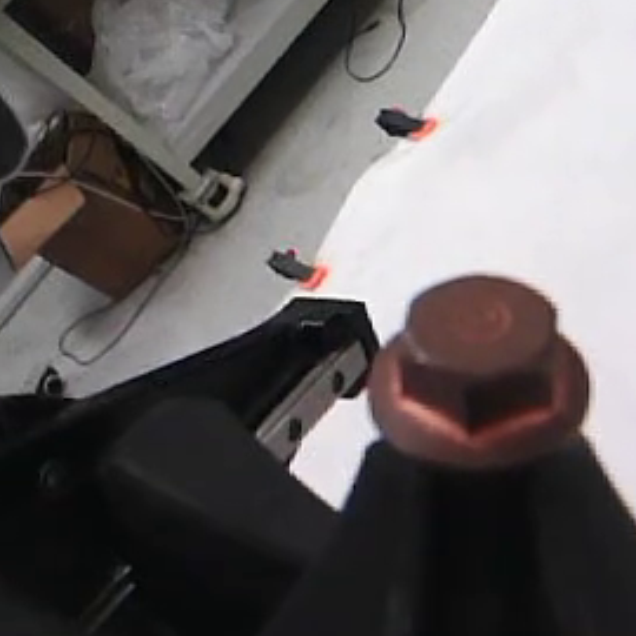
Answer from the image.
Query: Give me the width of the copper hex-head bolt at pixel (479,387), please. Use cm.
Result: 1.7 centimeters
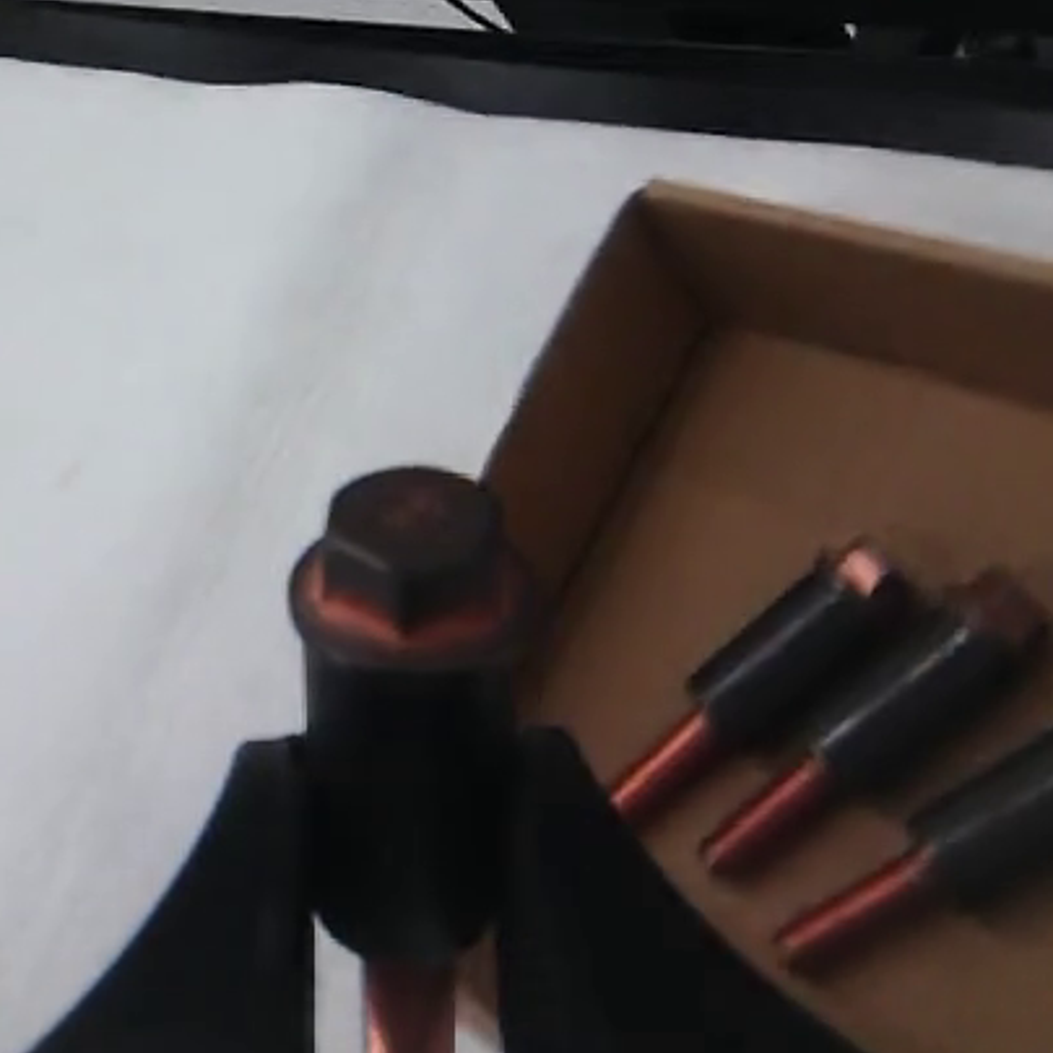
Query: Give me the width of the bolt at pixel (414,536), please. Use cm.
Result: 1.4 centimeters
